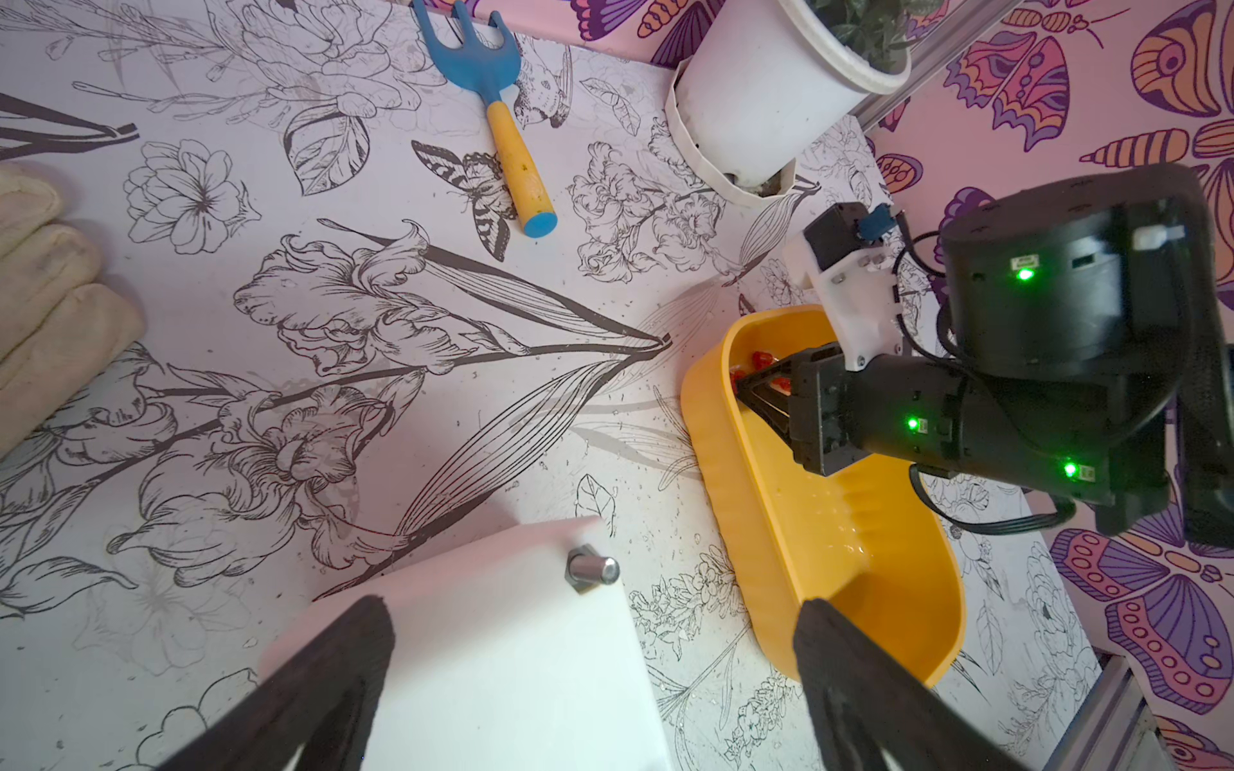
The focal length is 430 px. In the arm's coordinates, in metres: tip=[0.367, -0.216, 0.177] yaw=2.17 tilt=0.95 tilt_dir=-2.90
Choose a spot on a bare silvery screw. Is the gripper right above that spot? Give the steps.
Bare silvery screw: pixel (592, 569)
Spot straight below the gripper: (522, 606)
Error right in the image ≈ 0.022 m
Error up in the image ≈ 0.011 m
Image right, in the arm's axes = (cos(yaw), sin(yaw)) = (cos(2.17), sin(2.17)) = (-0.564, 0.826)
Image up, in the arm's axes = (-sin(yaw), cos(yaw)) = (-0.826, -0.564)
Move = error right × image right + error up × image up = 0.022 × (-0.564, 0.826) + 0.011 × (-0.826, -0.564) = (-0.021, 0.012) m
Target = tip + move = (0.367, -0.216) + (-0.021, 0.012) = (0.346, -0.204) m
Length of the move = √((-0.021)² + 0.012²) = 0.024 m
Lined up (within 0.02 m)? 0.024 ≥ 0.02, so no
